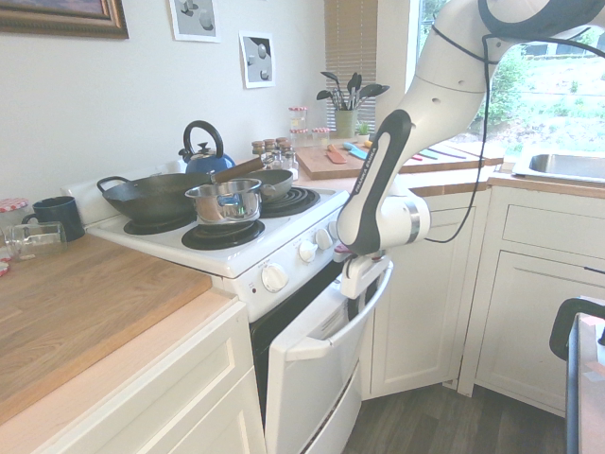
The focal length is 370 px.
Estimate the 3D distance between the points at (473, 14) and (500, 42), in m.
0.051
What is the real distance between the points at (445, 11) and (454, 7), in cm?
1.3
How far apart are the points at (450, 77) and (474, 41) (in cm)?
5.0
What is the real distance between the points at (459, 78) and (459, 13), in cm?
8.1
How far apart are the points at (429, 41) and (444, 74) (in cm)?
5.6
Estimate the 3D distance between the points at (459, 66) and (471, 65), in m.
0.015
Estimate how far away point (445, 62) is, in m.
0.516
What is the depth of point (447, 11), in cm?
50.7
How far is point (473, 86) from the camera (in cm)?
52.5
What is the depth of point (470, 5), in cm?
48.5
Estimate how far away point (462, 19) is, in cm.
49.1
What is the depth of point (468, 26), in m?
0.490
